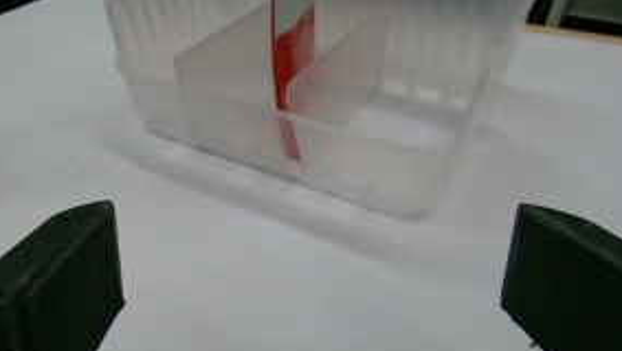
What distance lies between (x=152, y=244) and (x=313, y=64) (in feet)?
0.426

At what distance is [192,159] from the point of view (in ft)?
0.998

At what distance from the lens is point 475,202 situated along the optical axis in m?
0.265

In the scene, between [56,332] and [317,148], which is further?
[317,148]

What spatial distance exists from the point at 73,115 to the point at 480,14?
0.961ft

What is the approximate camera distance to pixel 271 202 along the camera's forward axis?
26.8 centimetres

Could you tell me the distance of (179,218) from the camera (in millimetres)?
260

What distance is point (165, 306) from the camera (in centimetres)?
21.4

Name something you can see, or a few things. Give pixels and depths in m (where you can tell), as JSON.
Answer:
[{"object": "container", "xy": [464, 77]}, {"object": "packet", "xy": [293, 44], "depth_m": 0.267}]

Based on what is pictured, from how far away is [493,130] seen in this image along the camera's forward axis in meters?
0.320

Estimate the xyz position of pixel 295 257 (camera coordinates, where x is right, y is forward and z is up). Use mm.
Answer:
(-8, 236, -41)

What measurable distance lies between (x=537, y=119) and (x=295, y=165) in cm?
17.0

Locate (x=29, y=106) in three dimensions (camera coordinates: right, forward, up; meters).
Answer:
(-0.227, 0.369, 0.056)

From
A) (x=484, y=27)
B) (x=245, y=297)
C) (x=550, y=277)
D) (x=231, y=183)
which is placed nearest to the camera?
(x=550, y=277)

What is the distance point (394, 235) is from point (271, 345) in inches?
3.44

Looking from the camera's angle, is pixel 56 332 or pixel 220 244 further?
pixel 220 244

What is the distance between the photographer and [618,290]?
7.4 cm

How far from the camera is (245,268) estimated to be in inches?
9.08
